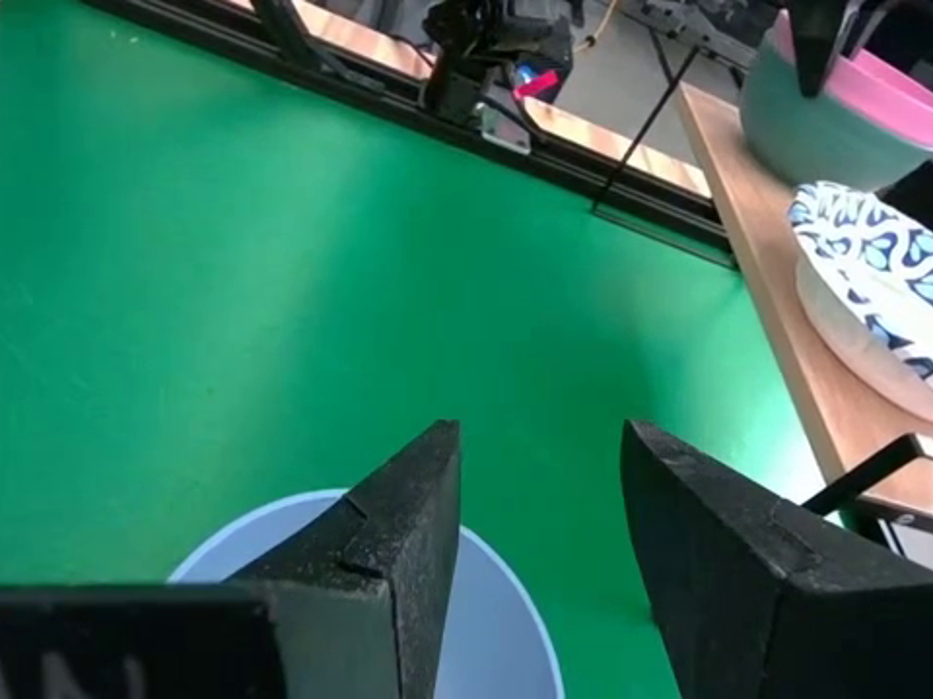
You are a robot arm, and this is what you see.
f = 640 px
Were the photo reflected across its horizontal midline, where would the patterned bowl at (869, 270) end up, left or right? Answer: right
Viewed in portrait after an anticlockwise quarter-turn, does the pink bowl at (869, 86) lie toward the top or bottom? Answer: top
